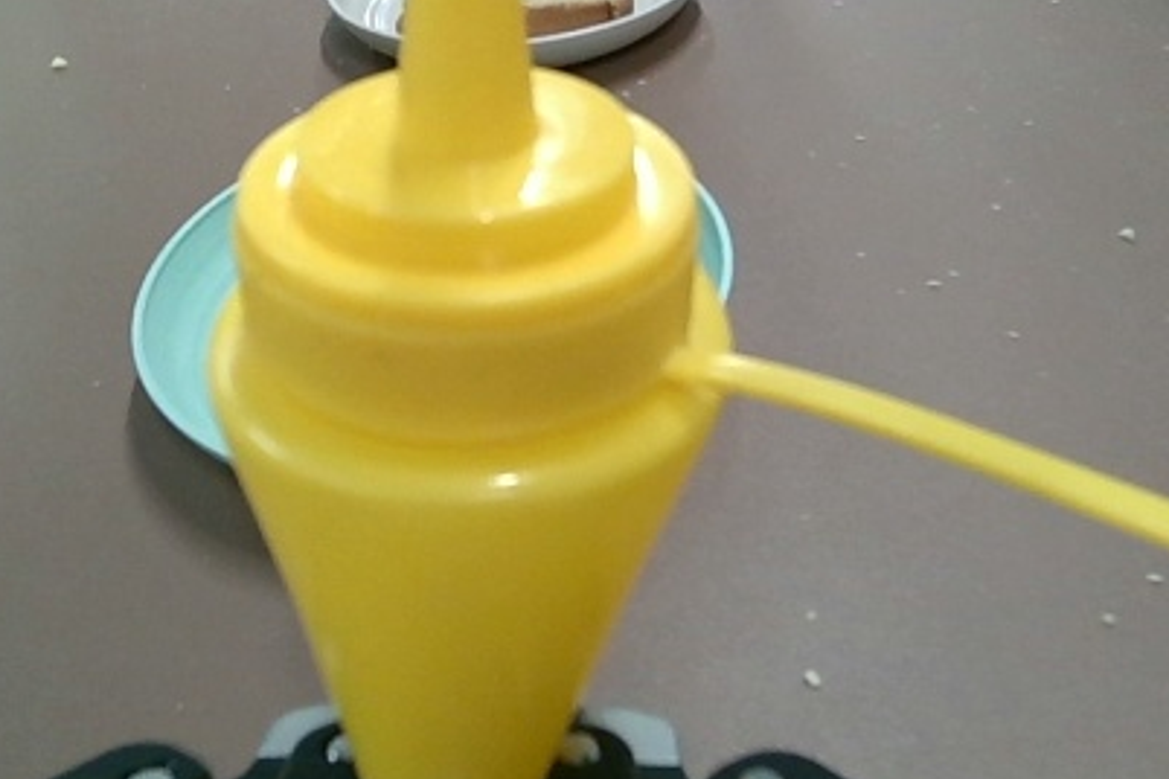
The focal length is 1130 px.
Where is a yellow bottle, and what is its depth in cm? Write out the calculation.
Pixel: (463, 434)
Edges: (240, 261), (697, 455)
Size in the image = sqrt((697 - 240)^2 + (455 - 261)^2) = 496 px
Physical size ≈ 3.8 cm
Distance = focal length * physical size / size in the image = 1130 * 3.8 / 496 = 8.7 cm
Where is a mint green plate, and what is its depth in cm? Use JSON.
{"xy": [187, 289], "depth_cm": 39.0}
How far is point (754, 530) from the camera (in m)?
0.311
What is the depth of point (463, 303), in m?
0.077
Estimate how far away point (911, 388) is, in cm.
35.1
